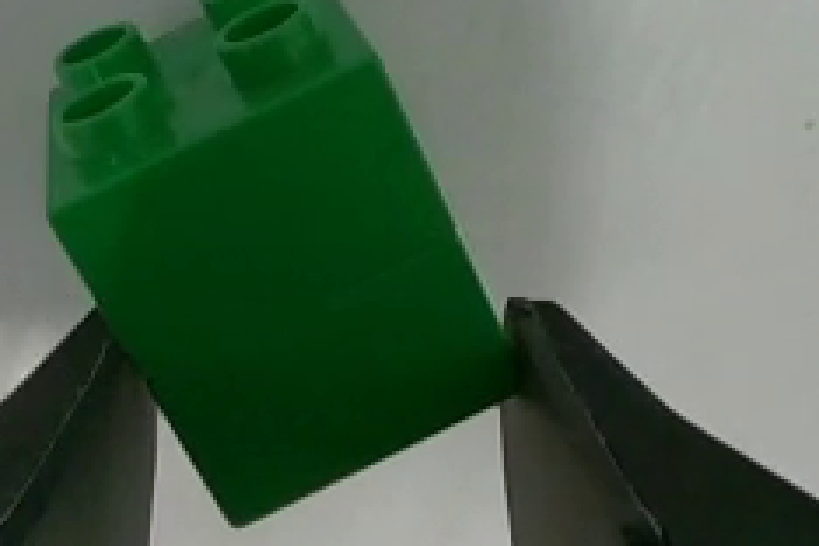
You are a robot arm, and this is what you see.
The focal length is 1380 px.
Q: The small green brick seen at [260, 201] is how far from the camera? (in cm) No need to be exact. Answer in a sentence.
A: In this image, the depth of the small green brick seen at [260, 201] is roughly 12 cm.
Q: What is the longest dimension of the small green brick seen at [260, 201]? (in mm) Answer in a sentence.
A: Physically, the small green brick seen at [260, 201] is about 46 mm in length.
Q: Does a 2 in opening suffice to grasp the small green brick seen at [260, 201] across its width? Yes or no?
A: yes
